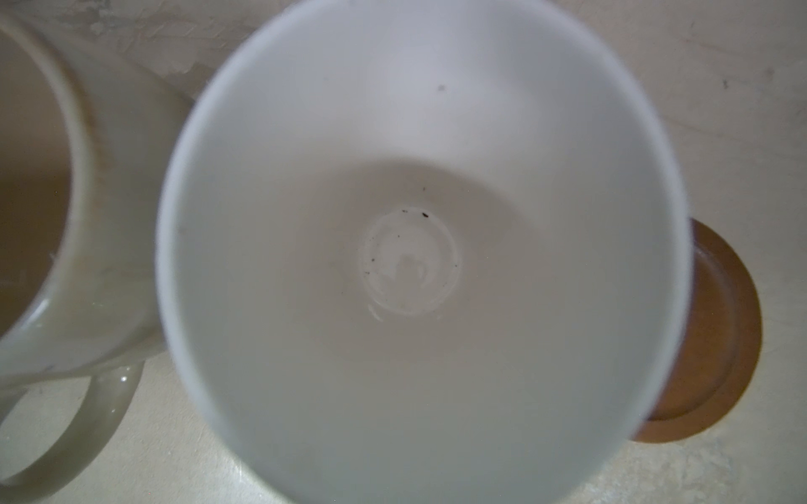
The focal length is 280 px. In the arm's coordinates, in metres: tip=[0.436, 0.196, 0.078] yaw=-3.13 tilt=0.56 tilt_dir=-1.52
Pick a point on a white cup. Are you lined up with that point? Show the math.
White cup: pixel (90, 118)
Where the gripper would land: (399, 358)
Error right in the image ≈ -0.067 m
Error up in the image ≈ 0.076 m
Image right, in the arm's axes = (cos(yaw), sin(yaw)) = (cos(-3.13), sin(-3.13)) = (-1.000, -0.012)
Image up, in the arm's axes = (-sin(yaw), cos(yaw)) = (0.012, -1.000)
Move = error right × image right + error up × image up = -0.067 × (-1.000, -0.012) + 0.076 × (0.012, -1.000) = (0.068, -0.075) m
Target = tip + move = (0.436, 0.196) + (0.068, -0.075) = (0.504, 0.121) m
Length of the move = √(0.068² + (-0.075)²) = 0.101 m
Lined up (within 0.02 m)? 0.101 ≥ 0.02, so no
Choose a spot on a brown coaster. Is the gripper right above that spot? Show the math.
Brown coaster: pixel (718, 352)
Where the gripper would land: (399, 358)
Error right in the image ≈ 0.160 m
Error up in the image ≈ 0.004 m
Image right, in the arm's axes = (cos(yaw), sin(yaw)) = (cos(-3.13), sin(-3.13)) = (-1.000, -0.012)
Image up, in the arm's axes = (-sin(yaw), cos(yaw)) = (0.012, -1.000)
Move = error right × image right + error up × image up = 0.160 × (-1.000, -0.012) + 0.004 × (0.012, -1.000) = (-0.160, -0.006) m
Target = tip + move = (0.436, 0.196) + (-0.160, -0.006) = (0.276, 0.190) m
Length of the move = √((-0.160)² + (-0.006)²) = 0.160 m
Lined up (within 0.02 m)? 0.160 ≥ 0.02, so no
